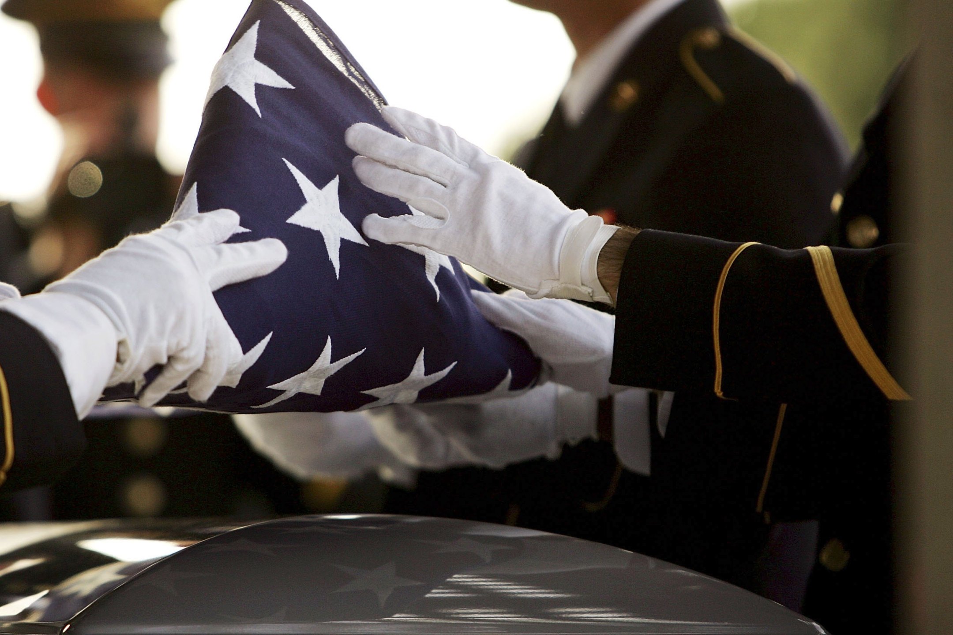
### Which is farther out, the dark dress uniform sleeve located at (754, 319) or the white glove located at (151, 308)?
the dark dress uniform sleeve

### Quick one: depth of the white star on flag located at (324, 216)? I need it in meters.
roughly 1.137m

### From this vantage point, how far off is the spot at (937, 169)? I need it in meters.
roughly 0.732m

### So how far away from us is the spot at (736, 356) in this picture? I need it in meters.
roughly 1.169m

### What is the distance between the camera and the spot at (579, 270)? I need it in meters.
roughly 1.221m

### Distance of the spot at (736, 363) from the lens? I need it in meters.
roughly 1.170m

